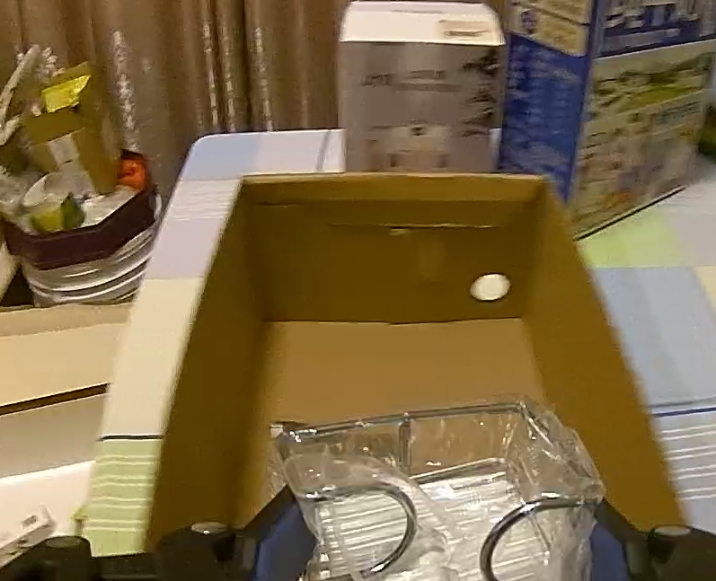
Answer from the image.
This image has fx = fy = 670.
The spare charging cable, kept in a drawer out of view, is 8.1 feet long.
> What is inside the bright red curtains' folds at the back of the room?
The curtains at the back are brownish beige, not bright red, and nothing can be seen inside their folds.
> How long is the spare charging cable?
8.1 feet
> Is distance camera to the surface at (x=213, y=505) smaller than 80 cm? Write 1 for yes and 0 for no.
1
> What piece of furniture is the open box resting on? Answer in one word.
Table
> For this image, determine the depth of the surface at (x=423, y=32).
53.3 cm
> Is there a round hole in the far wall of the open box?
Yes, there is.
